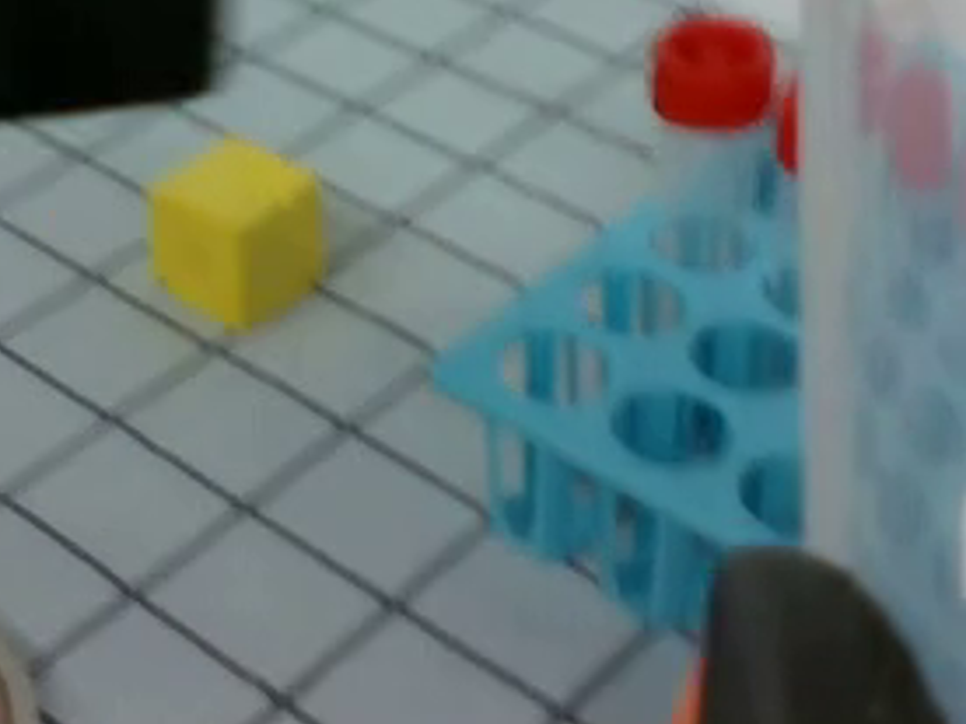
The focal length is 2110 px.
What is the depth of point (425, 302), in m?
0.589
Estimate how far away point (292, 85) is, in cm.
67.6
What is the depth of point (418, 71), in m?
0.683
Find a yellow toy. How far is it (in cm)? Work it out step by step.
Location: (236, 211)
Endpoints: (238, 141), (238, 327)
Size in pixels = 327 − 141 = 186 px
Real size ≈ 5.2 cm
Distance from the camera = focal length × real size ÷ size in pixels = 2110 × 5.2 ÷ 186 = 59.0 cm
